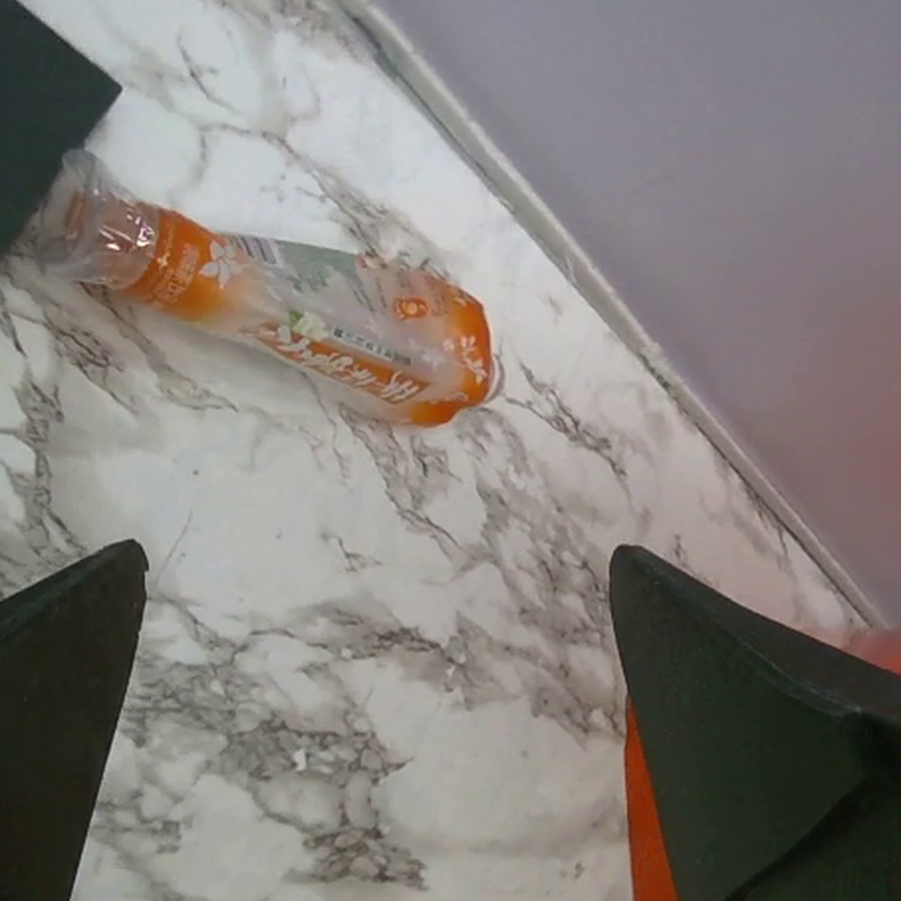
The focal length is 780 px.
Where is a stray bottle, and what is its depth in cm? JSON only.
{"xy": [393, 336], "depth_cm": 30.9}
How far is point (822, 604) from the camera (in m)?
0.60
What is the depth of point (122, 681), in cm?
13.7
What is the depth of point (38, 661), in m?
0.11
